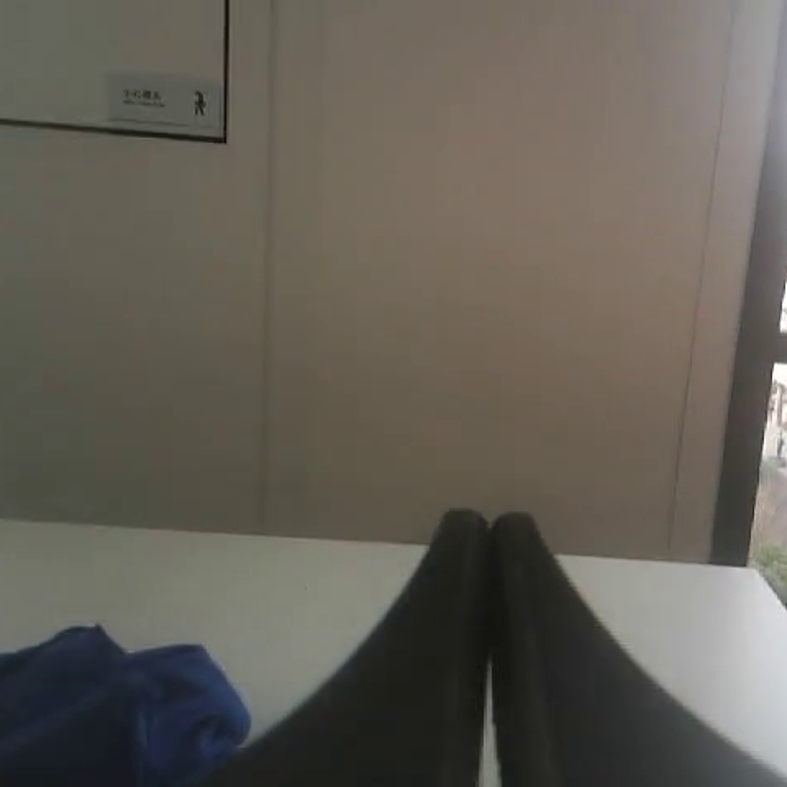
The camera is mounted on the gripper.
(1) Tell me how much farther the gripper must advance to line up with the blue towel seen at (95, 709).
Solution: about 20.4 centimetres
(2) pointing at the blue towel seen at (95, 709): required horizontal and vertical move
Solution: left 18.2 centimetres, down 21.8 centimetres
